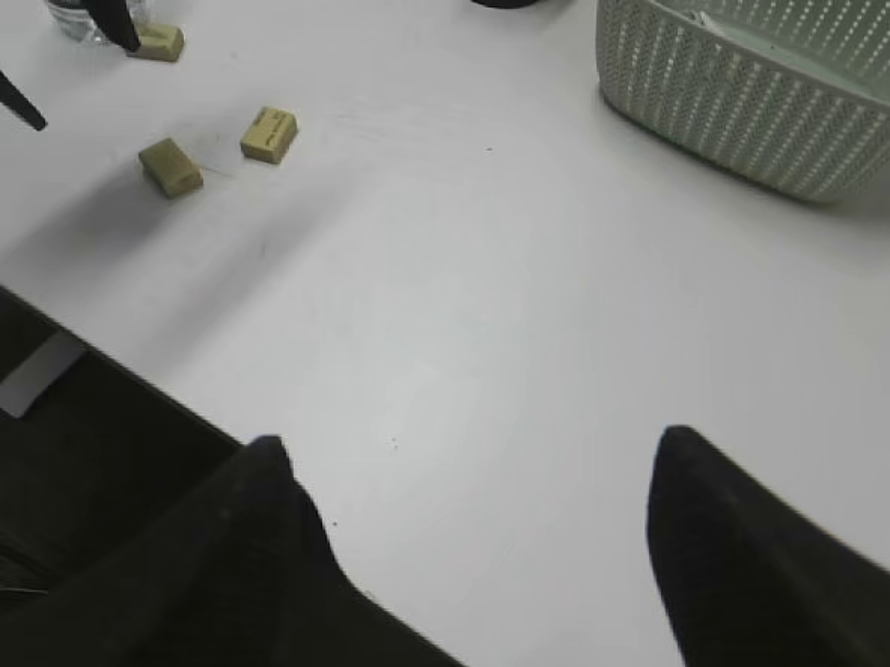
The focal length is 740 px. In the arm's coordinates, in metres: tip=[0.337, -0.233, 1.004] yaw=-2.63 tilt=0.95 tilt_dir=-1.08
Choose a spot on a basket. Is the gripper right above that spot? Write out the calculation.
Basket: at (798, 94)
Going straight down, the gripper lands at: (454, 656)
Error right in the image ≈ 0.175 m
Error up in the image ≈ 0.254 m
Image right, in the arm's axes = (cos(yaw), sin(yaw)) = (cos(-2.63), sin(-2.63)) = (-0.872, -0.490)
Image up, in the arm's axes = (-sin(yaw), cos(yaw)) = (0.490, -0.872)
Move = error right × image right + error up × image up = 0.175 × (-0.872, -0.490) + 0.254 × (0.490, -0.872) = (-0.028, -0.307) m
New position = tip + move = (0.337, -0.233) + (-0.028, -0.307) = (0.309, -0.540) m
Length of the move = √((-0.028)² + (-0.307)²) = 0.308 m
Lined up (within 0.02 m)? 0.308 ≥ 0.02, so no
